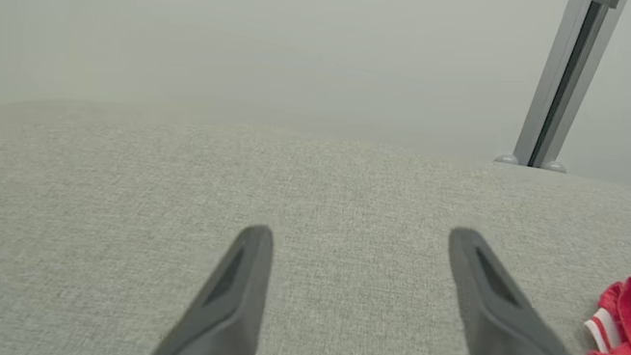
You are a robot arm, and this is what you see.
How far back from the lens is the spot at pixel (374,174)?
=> 35.5 centimetres
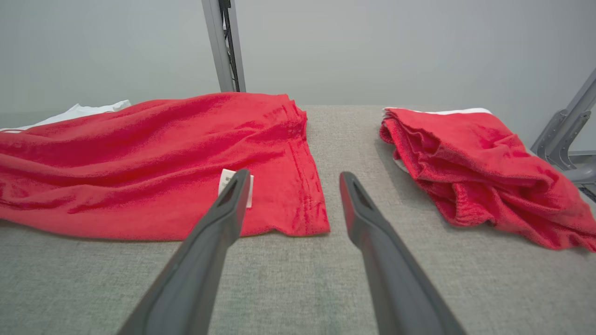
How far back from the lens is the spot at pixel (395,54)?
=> 57.8 centimetres
